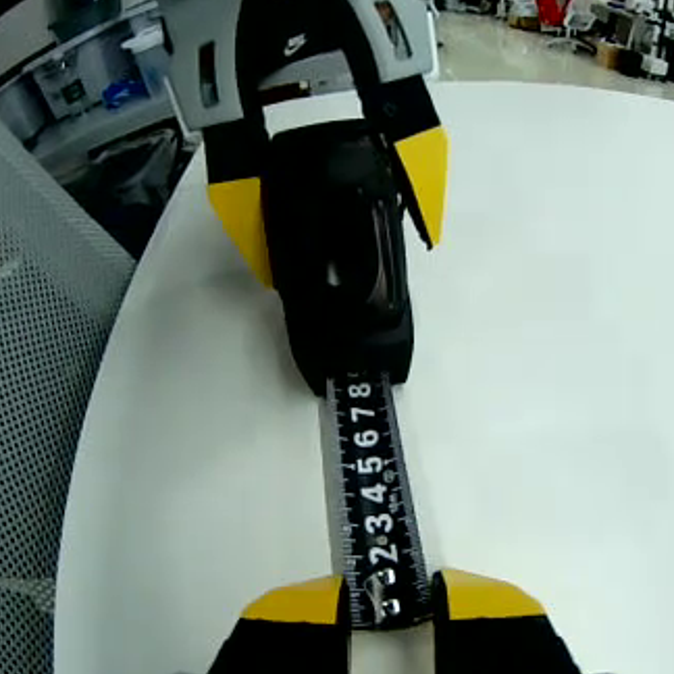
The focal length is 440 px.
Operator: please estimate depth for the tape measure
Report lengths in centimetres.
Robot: ~12.1 centimeters
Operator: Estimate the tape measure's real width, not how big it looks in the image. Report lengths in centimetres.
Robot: ~2.5 centimeters
